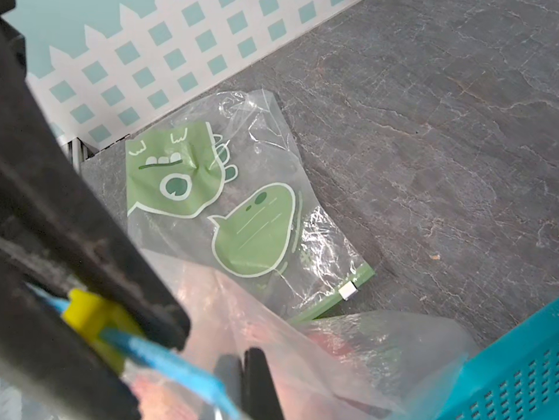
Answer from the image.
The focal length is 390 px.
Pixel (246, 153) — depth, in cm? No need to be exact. 52 centimeters
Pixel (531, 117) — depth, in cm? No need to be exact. 44 centimeters
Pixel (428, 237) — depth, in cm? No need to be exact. 41 centimeters
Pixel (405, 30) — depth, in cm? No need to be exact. 56 centimeters
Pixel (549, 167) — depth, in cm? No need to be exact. 41 centimeters
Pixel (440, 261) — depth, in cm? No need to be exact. 40 centimeters
